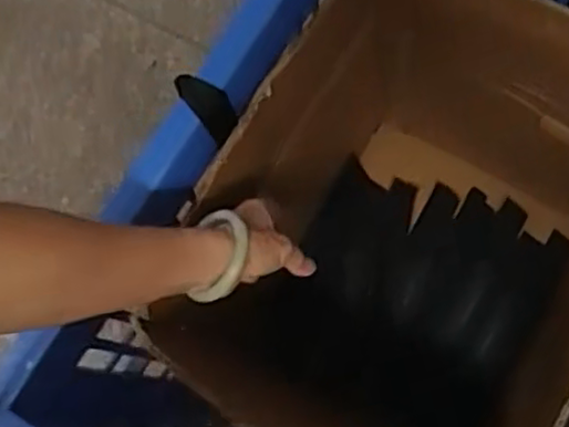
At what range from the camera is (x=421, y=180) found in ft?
3.32

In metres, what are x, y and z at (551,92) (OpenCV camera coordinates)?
(0.274, -0.125, 0.737)

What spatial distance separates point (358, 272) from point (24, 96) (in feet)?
1.81

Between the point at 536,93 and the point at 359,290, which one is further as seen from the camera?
the point at 359,290

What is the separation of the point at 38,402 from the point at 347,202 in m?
0.52

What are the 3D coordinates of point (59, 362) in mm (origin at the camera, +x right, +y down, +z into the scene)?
(-171, 116, 604)

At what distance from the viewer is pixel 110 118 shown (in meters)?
1.15

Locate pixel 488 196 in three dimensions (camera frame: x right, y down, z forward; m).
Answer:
(0.277, -0.023, 0.982)

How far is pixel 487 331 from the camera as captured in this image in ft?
2.96

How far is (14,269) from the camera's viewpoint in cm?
39.7

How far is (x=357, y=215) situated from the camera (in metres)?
0.99

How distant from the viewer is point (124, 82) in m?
1.15

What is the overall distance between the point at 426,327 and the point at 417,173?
0.22m

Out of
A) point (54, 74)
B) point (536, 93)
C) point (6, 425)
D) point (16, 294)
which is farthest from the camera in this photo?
point (54, 74)

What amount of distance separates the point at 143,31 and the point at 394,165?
0.43 m

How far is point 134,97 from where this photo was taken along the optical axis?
3.736ft

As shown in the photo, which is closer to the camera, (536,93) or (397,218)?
(536,93)

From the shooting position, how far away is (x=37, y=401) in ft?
1.90

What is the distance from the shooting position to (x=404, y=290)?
0.96 metres

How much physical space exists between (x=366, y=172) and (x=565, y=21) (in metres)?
0.44

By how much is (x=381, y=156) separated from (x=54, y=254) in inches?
26.74

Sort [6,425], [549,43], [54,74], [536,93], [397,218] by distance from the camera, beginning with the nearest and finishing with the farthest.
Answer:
[6,425]
[549,43]
[536,93]
[397,218]
[54,74]
